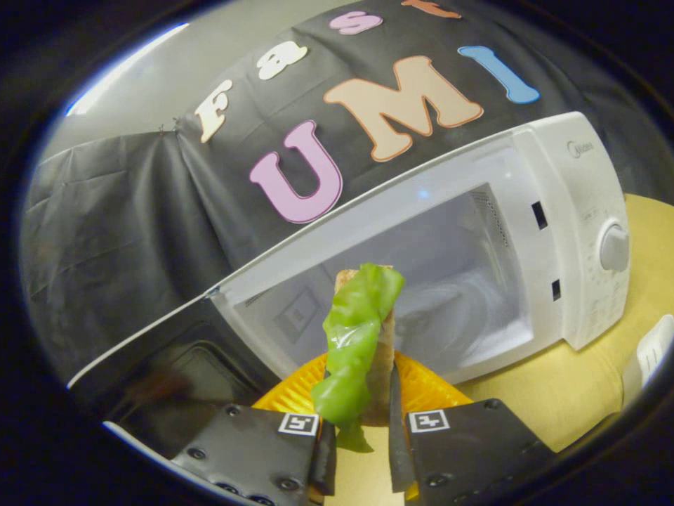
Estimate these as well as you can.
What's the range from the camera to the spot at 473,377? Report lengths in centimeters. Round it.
approx. 19 cm
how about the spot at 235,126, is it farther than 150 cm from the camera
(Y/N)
N
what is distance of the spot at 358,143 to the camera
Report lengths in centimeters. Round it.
approx. 54 cm
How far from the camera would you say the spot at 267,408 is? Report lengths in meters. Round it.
approx. 0.07 m
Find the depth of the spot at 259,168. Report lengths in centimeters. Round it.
approx. 68 cm
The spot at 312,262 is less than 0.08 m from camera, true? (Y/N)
N
